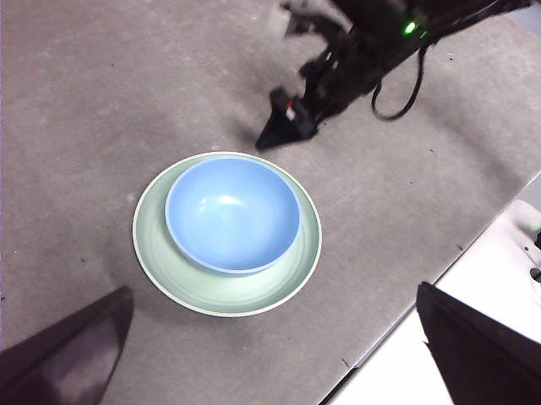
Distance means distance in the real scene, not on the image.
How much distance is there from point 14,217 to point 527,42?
98.9 cm

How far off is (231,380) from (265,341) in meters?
0.05

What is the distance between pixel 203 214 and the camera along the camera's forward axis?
0.42 m

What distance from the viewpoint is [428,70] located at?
27.24 inches

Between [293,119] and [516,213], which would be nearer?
[293,119]

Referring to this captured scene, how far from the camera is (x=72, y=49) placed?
0.54 meters

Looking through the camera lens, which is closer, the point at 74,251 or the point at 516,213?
the point at 74,251

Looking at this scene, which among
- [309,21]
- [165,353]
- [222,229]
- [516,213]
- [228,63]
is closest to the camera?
[165,353]

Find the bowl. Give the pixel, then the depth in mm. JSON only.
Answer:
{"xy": [232, 215], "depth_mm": 436}

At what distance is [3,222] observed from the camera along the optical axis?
390mm

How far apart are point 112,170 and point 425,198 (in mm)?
401

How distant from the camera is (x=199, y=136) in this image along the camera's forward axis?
1.655 ft

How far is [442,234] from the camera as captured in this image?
0.49 m

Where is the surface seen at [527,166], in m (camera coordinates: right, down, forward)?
(0.390, -0.057, 0.602)

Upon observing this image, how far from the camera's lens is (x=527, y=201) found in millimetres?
560

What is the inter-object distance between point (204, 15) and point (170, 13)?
56 millimetres

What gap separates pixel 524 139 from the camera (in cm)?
64.0

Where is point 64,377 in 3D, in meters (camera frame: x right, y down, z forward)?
(-0.049, 0.040, 0.089)
